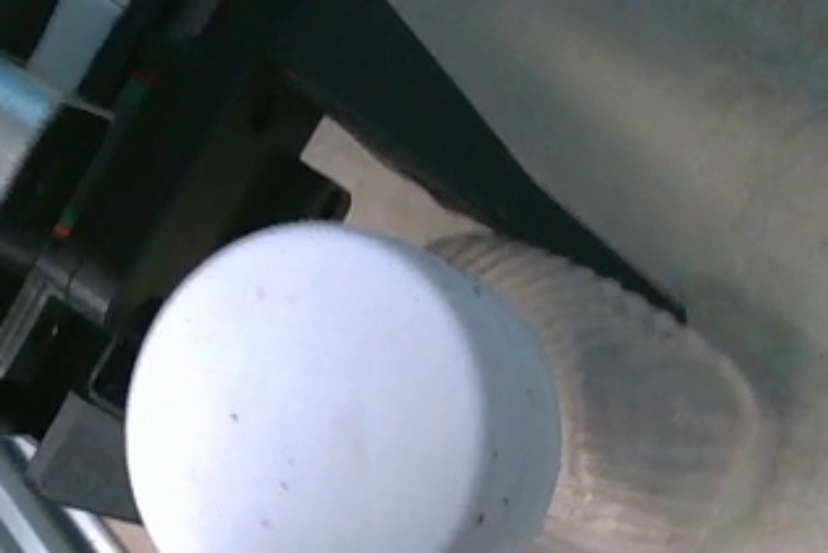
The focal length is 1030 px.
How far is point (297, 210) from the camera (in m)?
0.208
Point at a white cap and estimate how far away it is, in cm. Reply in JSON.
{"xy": [344, 438], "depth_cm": 9.6}
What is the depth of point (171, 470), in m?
0.102
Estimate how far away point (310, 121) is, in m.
0.193
